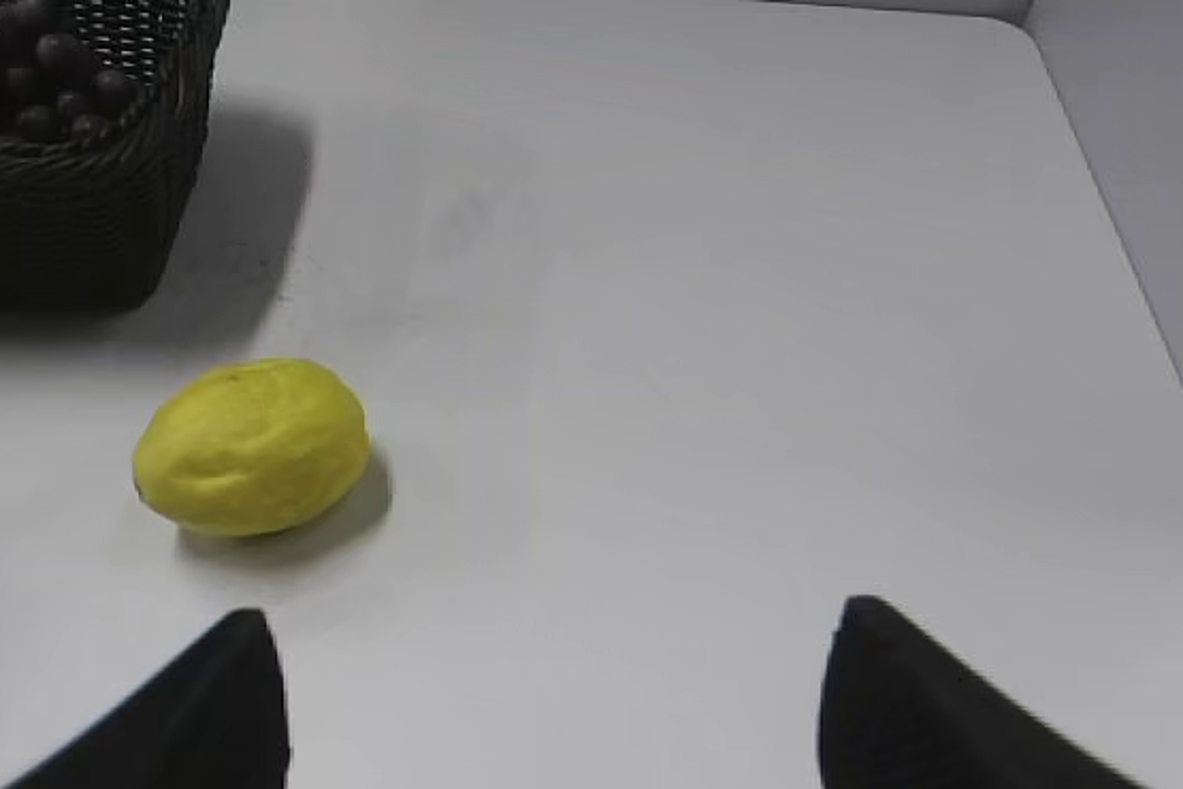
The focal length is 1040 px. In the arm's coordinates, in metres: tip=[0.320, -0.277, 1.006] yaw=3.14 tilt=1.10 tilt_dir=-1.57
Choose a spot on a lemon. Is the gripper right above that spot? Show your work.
Lemon: at (254, 444)
Going straight down, the gripper lands: below the image
Offset right in the image ≈ -0.101 m
Offset up in the image ≈ 0.179 m
Image right, in the arm's axes = (cos(yaw), sin(yaw)) = (cos(3.14), sin(3.14)) = (-1.000, 0.002)
Image up, in the arm's axes = (-sin(yaw), cos(yaw)) = (-0.002, -1.000)
Move = offset right · image right + offset up · image up = -0.101 · (-1.000, 0.002) + 0.179 · (-0.002, -1.000) = (0.101, -0.179) m
Target = tip + move = (0.320, -0.277) + (0.101, -0.179) = (0.421, -0.456) m
Distance to move = √(0.101² + (-0.179)²) = 0.206 m
Lined up (within 0.02 m)? 0.206 ≥ 0.02, so no
